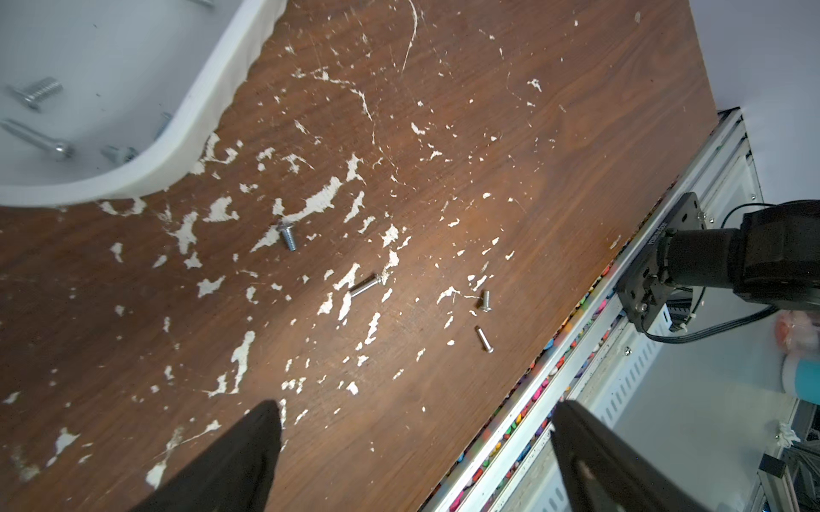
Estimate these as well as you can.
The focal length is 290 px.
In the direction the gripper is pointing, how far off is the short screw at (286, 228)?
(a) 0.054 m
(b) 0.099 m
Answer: (b) 0.099 m
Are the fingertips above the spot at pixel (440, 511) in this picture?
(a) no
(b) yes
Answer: (b) yes
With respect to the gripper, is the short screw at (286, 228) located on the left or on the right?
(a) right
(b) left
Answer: (b) left
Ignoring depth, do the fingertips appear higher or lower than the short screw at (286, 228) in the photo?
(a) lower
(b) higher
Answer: (a) lower
